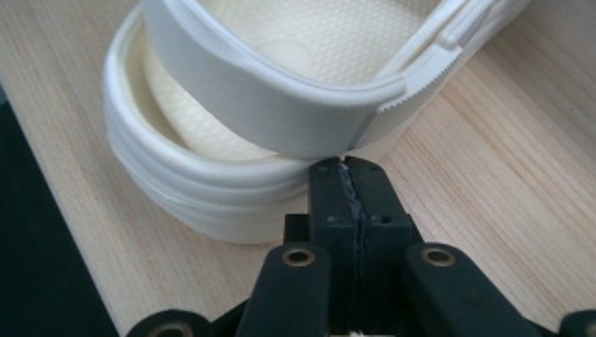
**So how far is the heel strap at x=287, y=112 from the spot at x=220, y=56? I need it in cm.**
1.9 centimetres

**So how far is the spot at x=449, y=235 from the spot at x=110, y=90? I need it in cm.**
12.8 centimetres

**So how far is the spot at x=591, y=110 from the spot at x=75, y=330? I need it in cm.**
25.4 centimetres

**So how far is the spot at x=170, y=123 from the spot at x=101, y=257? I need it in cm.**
5.2 centimetres

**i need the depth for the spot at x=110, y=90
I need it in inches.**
4.9 inches

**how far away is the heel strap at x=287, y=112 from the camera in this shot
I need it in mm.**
95 millimetres

